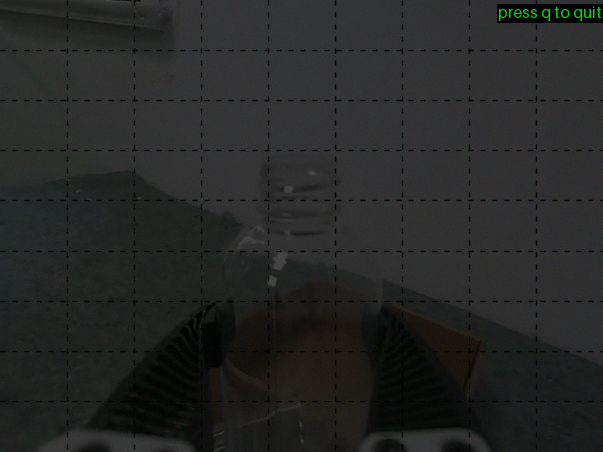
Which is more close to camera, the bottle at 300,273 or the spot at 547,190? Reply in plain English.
The bottle at 300,273 sits closer.
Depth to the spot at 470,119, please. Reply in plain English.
It's about 48.3 centimeters away.
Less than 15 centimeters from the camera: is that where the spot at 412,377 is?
Yes.
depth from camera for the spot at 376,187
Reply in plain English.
It's about 56.9 centimeters away.
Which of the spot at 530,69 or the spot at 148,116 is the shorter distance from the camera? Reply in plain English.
It's the spot at 530,69.
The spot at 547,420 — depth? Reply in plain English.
About 35.1 centimeters from the camera.
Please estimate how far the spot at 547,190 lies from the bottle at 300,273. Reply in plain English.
They're about 43.8 centimeters apart.
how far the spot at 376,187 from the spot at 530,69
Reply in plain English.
Roughly 21.9 centimeters in a straight line.
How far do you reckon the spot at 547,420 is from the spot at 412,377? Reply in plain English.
That's roughly 33.5 centimeters.
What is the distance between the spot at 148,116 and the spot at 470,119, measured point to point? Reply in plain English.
Roughly 55.6 centimeters in a straight line.
